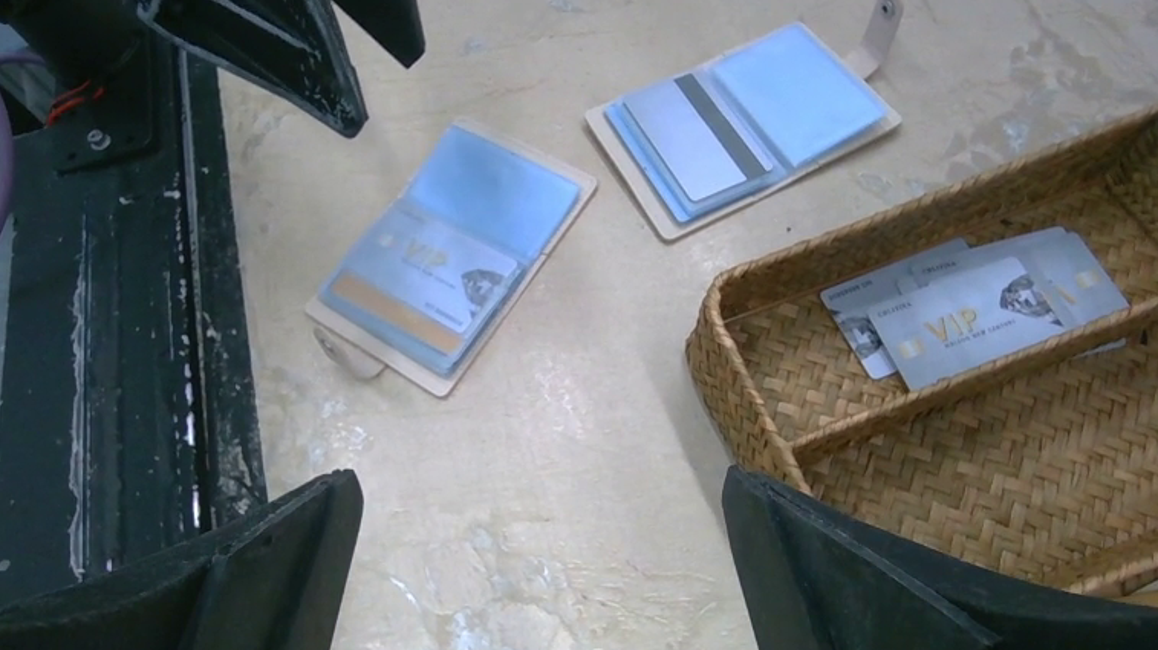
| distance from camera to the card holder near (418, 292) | 37 centimetres |
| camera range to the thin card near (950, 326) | 33 centimetres |
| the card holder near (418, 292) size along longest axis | 17 centimetres |
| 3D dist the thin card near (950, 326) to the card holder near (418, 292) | 28 centimetres |
